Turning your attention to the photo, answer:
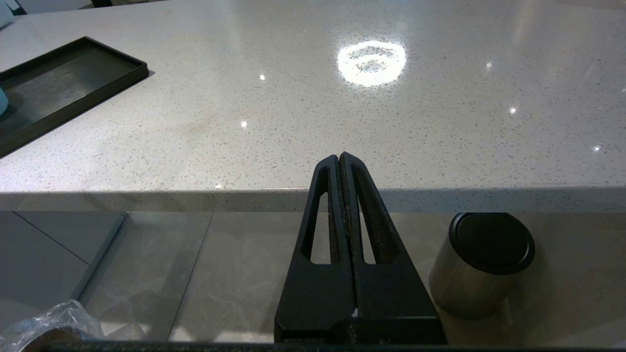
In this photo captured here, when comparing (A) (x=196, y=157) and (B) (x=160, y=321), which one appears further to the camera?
(B) (x=160, y=321)

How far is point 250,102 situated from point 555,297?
2.726 feet

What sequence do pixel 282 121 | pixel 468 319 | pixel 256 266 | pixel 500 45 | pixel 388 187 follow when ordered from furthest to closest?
pixel 256 266
pixel 468 319
pixel 500 45
pixel 282 121
pixel 388 187

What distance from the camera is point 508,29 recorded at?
45.7cm

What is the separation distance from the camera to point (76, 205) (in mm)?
356

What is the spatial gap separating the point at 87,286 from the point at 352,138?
1285 millimetres

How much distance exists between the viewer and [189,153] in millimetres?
360

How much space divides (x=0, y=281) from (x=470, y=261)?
4.133 feet

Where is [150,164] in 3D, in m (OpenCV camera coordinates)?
(-0.188, -0.016, 0.356)

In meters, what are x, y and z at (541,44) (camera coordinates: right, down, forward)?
(0.304, -0.180, 0.419)

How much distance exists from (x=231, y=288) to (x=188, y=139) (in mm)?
870

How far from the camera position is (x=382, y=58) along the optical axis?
446 mm

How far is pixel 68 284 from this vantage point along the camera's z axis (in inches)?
41.35

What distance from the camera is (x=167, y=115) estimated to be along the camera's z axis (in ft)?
1.376

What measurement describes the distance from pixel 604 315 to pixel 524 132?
55.3cm

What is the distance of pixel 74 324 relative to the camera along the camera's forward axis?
79.7cm

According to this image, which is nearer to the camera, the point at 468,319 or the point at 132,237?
the point at 468,319

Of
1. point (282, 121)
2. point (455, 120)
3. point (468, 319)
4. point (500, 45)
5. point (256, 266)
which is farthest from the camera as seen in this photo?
point (256, 266)

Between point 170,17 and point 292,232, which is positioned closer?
point 170,17

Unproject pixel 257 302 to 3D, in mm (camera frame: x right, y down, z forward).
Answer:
(-199, 424, 1072)

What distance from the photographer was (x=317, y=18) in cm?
57.1

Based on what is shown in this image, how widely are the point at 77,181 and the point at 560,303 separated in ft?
3.170

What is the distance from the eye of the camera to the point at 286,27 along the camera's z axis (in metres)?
0.562
